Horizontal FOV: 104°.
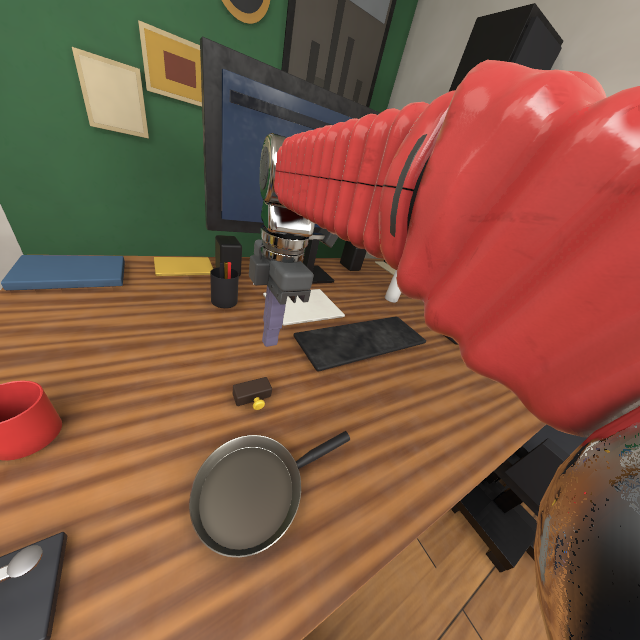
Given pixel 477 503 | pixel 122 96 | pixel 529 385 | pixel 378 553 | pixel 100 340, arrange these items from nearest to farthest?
1. pixel 529 385
2. pixel 378 553
3. pixel 100 340
4. pixel 477 503
5. pixel 122 96

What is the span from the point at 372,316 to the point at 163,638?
988 mm

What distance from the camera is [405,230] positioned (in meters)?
0.103

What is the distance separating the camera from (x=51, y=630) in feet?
0.977

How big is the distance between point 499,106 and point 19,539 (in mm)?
666

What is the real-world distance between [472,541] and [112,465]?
1.504 meters

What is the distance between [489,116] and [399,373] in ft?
2.704

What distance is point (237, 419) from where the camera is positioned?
0.571 meters

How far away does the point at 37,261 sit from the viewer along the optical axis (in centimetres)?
83.9

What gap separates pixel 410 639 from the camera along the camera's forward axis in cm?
86.9

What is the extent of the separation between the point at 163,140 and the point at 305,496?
2.000m

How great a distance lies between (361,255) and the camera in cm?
144.5

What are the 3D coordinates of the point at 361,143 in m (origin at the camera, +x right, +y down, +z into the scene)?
(0.022, -0.094, 0.133)

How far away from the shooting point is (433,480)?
21.89 inches

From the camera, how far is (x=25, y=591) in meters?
0.308

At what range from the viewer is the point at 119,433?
19.41 inches

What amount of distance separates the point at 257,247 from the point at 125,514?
0.478m

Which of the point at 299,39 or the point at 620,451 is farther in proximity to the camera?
the point at 299,39

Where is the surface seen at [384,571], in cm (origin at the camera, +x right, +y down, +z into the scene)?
(26.0, 101.2, 100.1)

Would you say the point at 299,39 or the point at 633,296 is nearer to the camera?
the point at 633,296

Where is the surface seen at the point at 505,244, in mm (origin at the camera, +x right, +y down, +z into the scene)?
(49, -20, 66)

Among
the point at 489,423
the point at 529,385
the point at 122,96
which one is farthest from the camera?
the point at 122,96
